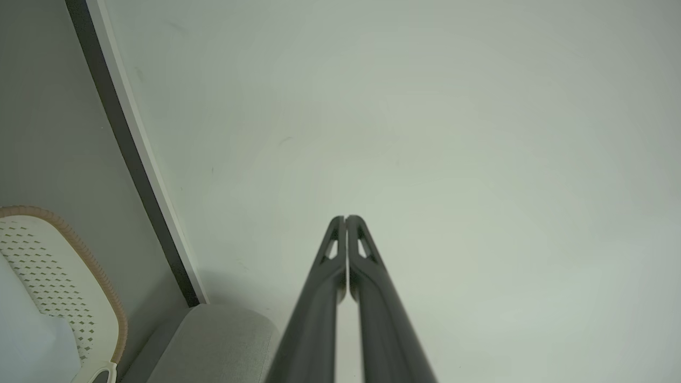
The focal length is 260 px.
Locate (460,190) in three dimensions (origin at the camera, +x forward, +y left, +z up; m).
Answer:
(0.608, -0.280, 0.001)

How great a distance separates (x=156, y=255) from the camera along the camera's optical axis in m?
0.686

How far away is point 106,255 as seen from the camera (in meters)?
0.535

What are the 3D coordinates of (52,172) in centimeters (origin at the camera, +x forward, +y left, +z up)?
(43.0, 49.8, 3.3)

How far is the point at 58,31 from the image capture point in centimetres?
43.2

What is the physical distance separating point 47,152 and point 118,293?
331 mm

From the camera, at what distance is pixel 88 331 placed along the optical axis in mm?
391

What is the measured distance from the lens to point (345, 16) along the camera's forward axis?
1.496ft

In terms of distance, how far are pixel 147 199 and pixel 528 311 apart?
1.135 meters

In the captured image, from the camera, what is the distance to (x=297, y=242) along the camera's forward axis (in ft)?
2.277

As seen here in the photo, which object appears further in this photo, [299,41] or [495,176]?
[495,176]

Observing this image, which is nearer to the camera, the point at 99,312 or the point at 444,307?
the point at 99,312

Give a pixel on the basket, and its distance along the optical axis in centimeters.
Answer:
(65, 266), 34.8 centimeters

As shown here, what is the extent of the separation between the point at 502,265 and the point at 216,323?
769mm

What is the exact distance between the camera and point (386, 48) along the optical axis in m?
0.477

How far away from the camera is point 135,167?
1.951 feet

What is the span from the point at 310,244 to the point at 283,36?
1.551 ft

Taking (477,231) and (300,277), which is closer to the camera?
(477,231)
